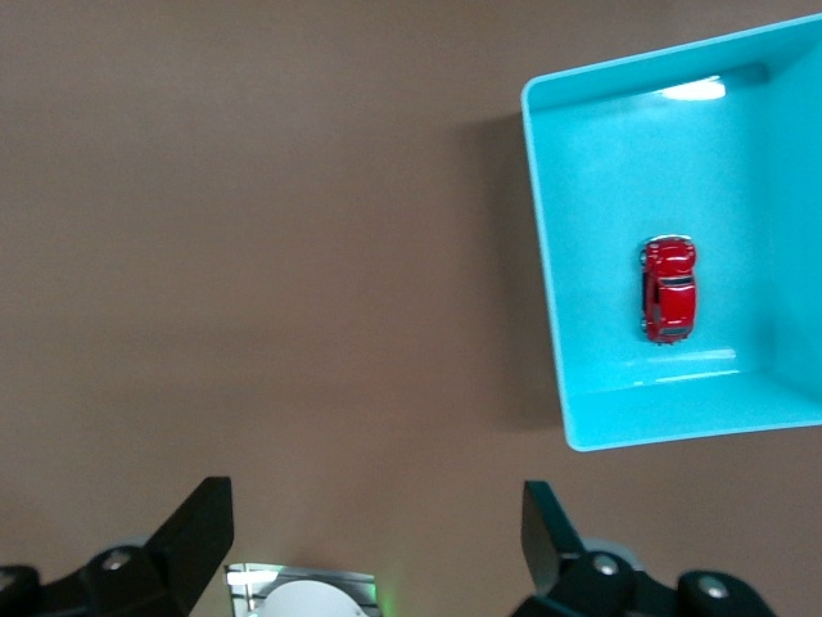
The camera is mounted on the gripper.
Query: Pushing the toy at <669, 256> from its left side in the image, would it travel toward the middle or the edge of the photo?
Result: The edge.
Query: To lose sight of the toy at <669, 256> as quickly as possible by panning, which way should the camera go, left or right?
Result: Left.
